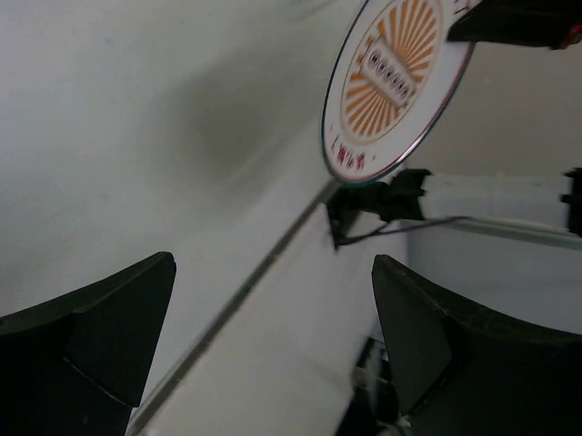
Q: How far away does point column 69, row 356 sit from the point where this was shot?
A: 81 millimetres
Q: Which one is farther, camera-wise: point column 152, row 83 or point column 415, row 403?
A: Point column 152, row 83
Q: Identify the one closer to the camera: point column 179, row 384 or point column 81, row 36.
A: Point column 81, row 36
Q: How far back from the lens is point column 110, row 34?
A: 273 millimetres
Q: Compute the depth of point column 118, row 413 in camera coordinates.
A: 104 millimetres
